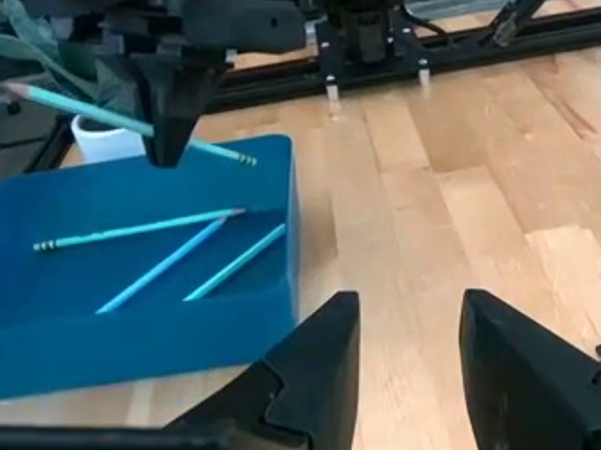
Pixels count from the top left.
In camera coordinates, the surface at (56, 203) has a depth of 51.3 centimetres.
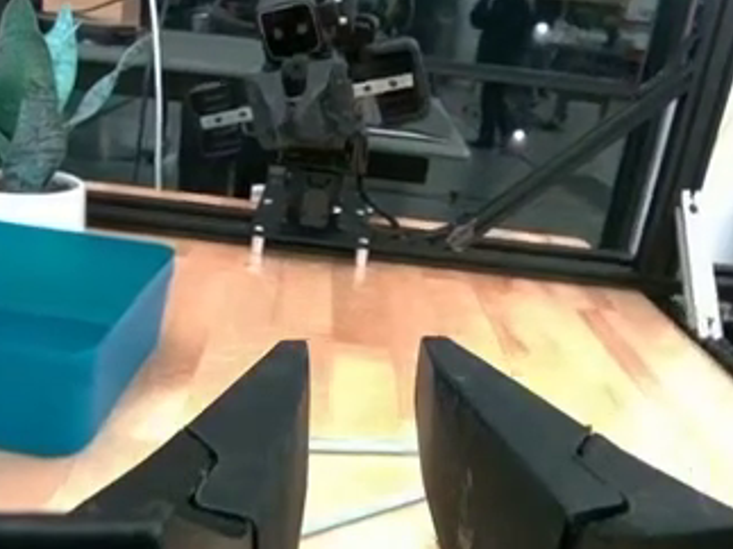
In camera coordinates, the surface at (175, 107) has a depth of 106.9 centimetres.
